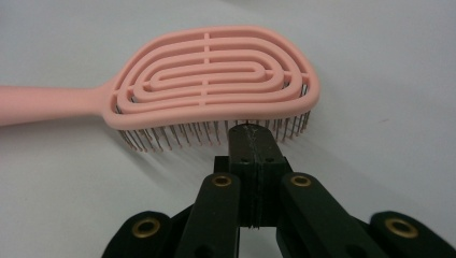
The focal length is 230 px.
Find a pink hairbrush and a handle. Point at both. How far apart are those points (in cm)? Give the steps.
Pink hairbrush: pixel (214, 74), depth ≈ 9.6 cm
Handle: pixel (57, 106), depth ≈ 13.5 cm
Offset across the image ≈ 9.4 cm
Depth offset = 13.5 - 9.6 = 3.9 cm
Total distance = √(offset across the image² + depth offset²) = √(9.4² + 3.9²) = 10.2 cm
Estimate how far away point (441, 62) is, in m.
0.151
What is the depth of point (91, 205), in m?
0.126
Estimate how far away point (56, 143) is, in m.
0.148
